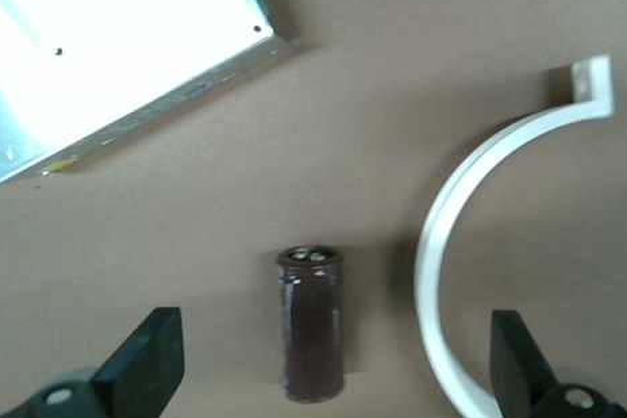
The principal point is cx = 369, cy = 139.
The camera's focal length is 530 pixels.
Along the camera's axes (x right, y forward, z up), how many centimetres is the white curved bracket from the gripper's fingertips in x, in y, and in z? Make each value positive if it lies on that axis's positive side of the fingertips.

5.6, 6.1, -5.2

In centimetres, what is the displacement from the camera's optical center to the dark brown cylindrical electrolytic capacitor? Use the axes x right, y forward, z up.

-2.6, 22.2, -5.5

